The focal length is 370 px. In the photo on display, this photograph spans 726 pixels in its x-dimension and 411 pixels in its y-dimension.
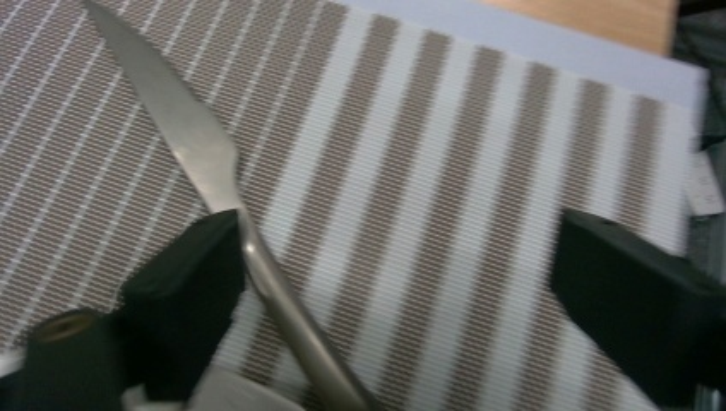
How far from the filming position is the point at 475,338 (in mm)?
130

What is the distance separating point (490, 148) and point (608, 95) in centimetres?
5.9

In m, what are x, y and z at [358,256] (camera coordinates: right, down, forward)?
(-0.001, 0.018, 0.134)

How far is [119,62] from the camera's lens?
0.147m

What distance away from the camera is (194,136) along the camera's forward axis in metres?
0.141

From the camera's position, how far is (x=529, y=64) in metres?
0.157

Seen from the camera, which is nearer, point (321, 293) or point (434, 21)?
point (321, 293)

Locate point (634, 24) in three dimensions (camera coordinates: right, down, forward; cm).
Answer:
(12.7, -8.4, 17.3)

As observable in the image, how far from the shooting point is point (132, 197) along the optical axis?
135 millimetres

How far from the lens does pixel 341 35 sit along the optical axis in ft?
0.509

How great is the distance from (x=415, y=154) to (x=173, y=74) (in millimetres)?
101

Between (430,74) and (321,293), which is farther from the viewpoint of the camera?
(430,74)

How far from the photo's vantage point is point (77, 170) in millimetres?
136

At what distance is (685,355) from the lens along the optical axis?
6.1 cm

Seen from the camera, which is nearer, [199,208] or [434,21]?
[199,208]

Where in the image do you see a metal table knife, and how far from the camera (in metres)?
[213,180], 0.137 metres

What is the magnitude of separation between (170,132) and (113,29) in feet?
0.174

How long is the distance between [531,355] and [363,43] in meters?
0.136
